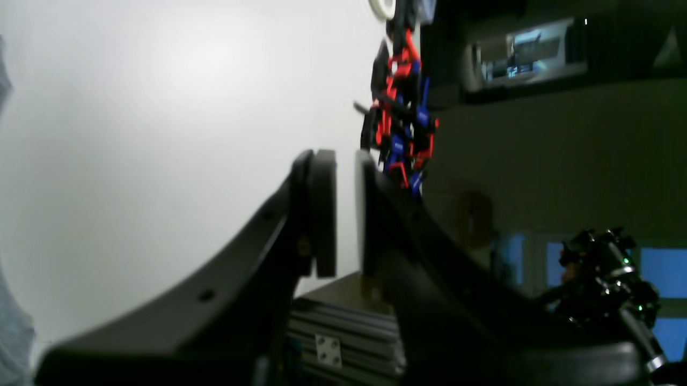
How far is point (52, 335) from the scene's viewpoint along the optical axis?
7.31 inches

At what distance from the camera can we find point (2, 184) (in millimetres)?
167

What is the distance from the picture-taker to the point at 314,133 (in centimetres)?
42.9

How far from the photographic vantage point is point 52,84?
7.33 inches

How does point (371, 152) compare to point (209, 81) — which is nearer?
point (209, 81)

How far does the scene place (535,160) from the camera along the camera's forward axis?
1.786m

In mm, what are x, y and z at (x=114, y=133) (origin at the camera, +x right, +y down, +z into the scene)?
(-170, -45, 217)

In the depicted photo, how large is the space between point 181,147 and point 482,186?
1.957 m

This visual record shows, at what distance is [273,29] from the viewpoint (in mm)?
361

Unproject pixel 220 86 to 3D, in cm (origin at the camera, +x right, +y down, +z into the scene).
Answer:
(-12.4, -10.8, 29.5)

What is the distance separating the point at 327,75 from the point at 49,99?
34.0cm

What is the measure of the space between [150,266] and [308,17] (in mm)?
376

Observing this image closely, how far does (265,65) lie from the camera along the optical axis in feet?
1.146

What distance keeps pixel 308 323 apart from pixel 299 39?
1.592 feet

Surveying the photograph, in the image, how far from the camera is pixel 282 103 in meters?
0.372

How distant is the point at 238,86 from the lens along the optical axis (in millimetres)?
315

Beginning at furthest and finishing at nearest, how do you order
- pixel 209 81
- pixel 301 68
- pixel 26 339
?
pixel 301 68
pixel 209 81
pixel 26 339

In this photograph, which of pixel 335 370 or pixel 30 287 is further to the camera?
pixel 335 370

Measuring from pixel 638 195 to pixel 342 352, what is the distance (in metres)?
1.965

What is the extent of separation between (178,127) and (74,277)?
0.445 feet

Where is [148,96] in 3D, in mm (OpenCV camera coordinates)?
(-158, -79, 237)

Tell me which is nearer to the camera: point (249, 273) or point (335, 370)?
point (249, 273)

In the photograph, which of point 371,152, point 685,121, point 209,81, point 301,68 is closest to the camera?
point 209,81
